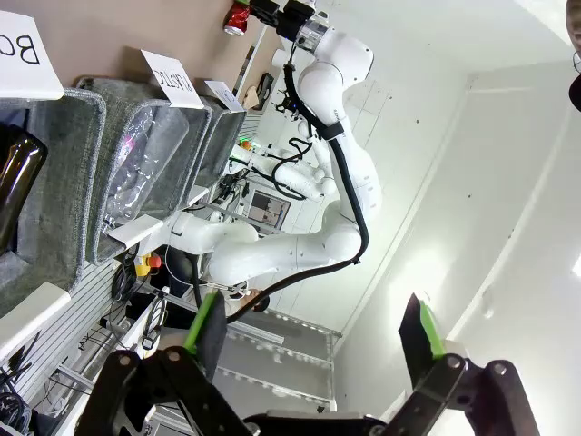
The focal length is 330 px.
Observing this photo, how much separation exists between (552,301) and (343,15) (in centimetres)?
320.3

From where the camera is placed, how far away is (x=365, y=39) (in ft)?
10.07

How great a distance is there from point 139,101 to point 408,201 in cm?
366.2

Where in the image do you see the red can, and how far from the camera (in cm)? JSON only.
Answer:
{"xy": [238, 16], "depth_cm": 63.9}

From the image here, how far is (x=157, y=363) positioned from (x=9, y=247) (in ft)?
1.06

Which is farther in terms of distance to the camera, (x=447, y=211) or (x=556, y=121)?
(x=447, y=211)

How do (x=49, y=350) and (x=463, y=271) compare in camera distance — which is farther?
(x=463, y=271)

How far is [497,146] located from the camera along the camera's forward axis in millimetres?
2334

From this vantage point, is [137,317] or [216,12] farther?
[137,317]

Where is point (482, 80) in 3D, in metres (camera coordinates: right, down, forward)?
(2.045, -1.520, 2.873)

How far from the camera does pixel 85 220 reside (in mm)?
306

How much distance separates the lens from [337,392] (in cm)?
352.5

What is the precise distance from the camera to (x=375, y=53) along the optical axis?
3.11m

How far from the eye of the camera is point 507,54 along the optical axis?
7.133 ft

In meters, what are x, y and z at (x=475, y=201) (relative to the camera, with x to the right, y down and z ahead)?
(1.540, -0.181, 2.456)

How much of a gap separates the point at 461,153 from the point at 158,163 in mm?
3124

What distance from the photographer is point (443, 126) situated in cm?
330.2

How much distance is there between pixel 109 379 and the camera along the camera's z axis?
0.09 m
